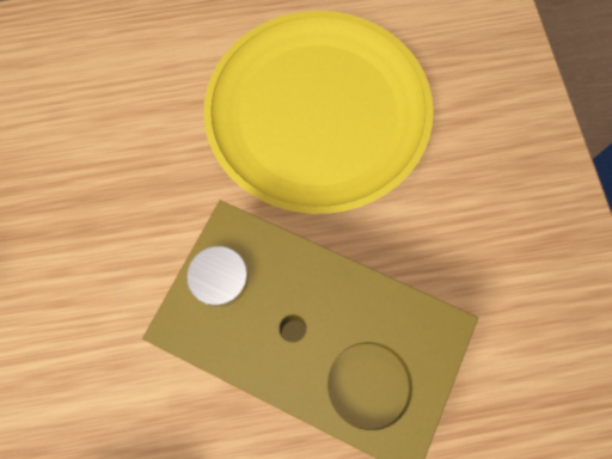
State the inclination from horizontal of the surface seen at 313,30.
Approximately 22°

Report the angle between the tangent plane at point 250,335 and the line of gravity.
Approximately 90°

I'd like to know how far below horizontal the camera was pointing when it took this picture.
Approximately 73°

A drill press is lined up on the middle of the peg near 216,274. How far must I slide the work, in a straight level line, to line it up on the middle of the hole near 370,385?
Approximately 8.0 centimeters

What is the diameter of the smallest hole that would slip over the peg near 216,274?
Approximately 2.5 centimeters

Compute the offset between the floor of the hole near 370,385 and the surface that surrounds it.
Approximately 1.0 centimeters

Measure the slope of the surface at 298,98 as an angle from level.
Approximately 0°

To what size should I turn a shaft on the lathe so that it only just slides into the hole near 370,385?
Approximately 3.6 centimeters

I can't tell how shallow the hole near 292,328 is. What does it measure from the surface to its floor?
Approximately 2.1 centimeters

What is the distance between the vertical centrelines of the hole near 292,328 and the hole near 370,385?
Approximately 4.0 centimeters

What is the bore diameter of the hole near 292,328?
Approximately 1.2 centimeters

